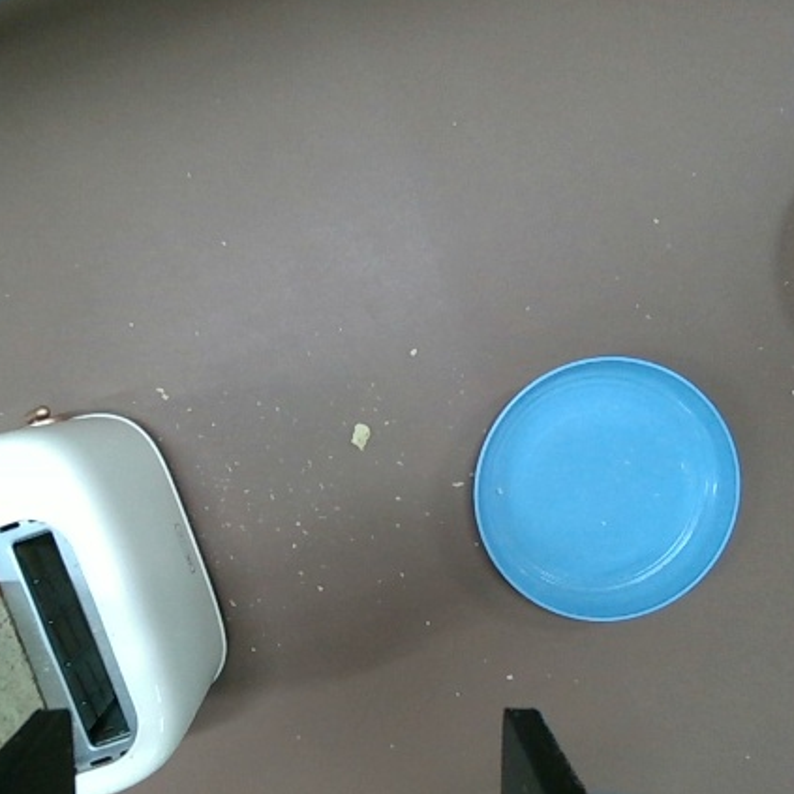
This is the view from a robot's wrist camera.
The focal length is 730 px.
Give me the width of the blue plate at 607,470, please. Use m. No need to be exact. Leave out the unit.

0.19

What's the z-distance of the blue plate at 607,470 from the camera, in m? No need to be exact. Leave out the unit.

0.55

The blue plate at 607,470 to the toaster at 61,505, how far, in m? No need to be exact. Leave out the unit.

0.39

The toaster at 61,505 — depth, in m? No need to be exact. Leave out the unit.

0.41

